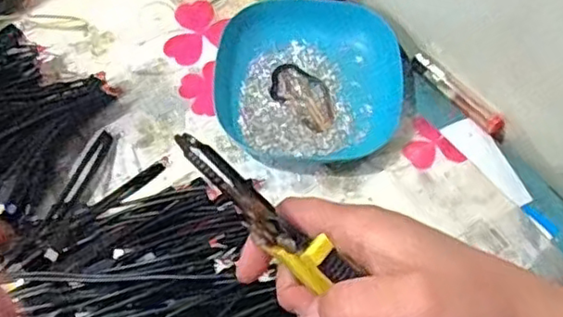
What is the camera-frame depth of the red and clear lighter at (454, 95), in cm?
49.1
